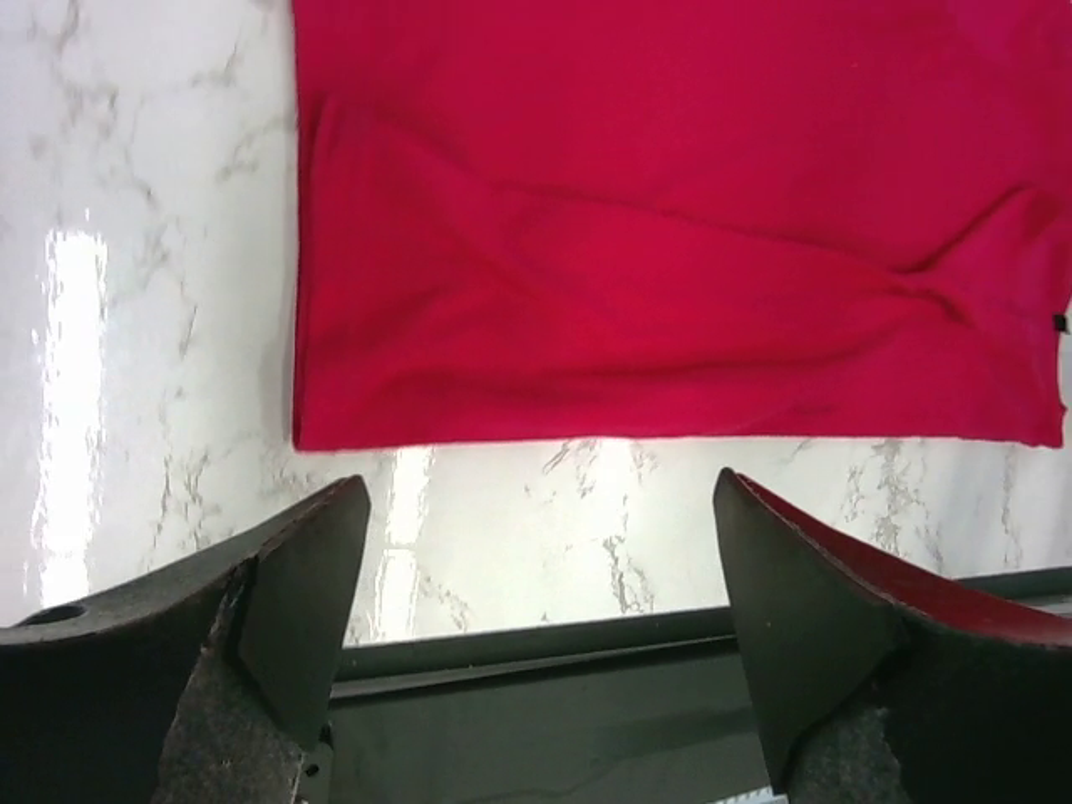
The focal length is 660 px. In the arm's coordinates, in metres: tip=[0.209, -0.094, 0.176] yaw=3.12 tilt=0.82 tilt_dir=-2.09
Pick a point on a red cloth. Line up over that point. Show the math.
Red cloth: at (593, 216)
Going straight down, the gripper lands at: (372, 386)
Error right in the picture ~ 0.115 m
Error up in the picture ~ 0.079 m
Picture right, in the arm's axes = (cos(yaw), sin(yaw)) = (cos(3.12), sin(3.12)) = (-1.000, 0.022)
Picture up, in the arm's axes = (-sin(yaw), cos(yaw)) = (-0.022, -1.000)
Move = error right * picture right + error up * picture up = 0.115 * (-1.000, 0.022) + 0.079 * (-0.022, -1.000) = (-0.117, -0.076) m
Goal = tip + move = (0.209, -0.094) + (-0.117, -0.076) = (0.092, -0.170) m
Length of the move = sqrt((-0.117)**2 + (-0.076)**2) = 0.140 m
Lined up already (within 0.02 m)? 0.140 >= 0.02, so no
